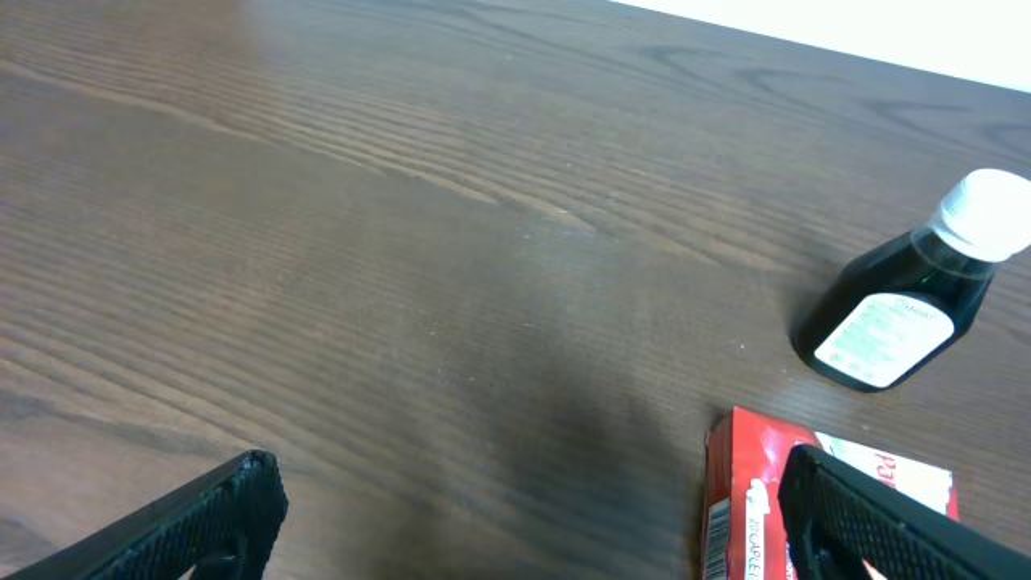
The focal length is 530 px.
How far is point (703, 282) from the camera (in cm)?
29.6
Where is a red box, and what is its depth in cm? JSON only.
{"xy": [749, 443], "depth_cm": 20.4}
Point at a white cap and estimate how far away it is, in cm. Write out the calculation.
Position in the image: (978, 223)
Edge pixels: (979, 169), (979, 258)
Size in pixels = 258 - 169 = 89 px
Real size ≈ 3.3 cm
Depth = focal length * real size / size in pixels = 530 * 3.3 / 89 = 19.7 cm
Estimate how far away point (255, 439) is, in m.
0.216
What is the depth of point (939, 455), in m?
0.241
